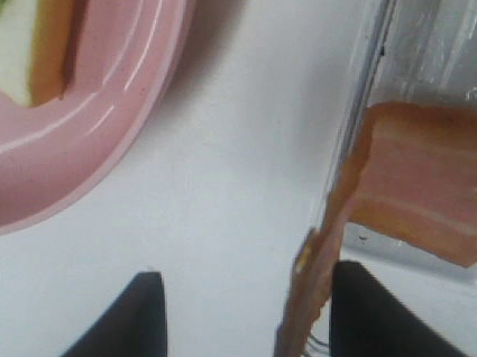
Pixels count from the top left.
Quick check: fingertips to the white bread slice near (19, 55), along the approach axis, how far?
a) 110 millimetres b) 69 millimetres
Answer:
b
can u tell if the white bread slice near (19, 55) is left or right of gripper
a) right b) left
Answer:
b
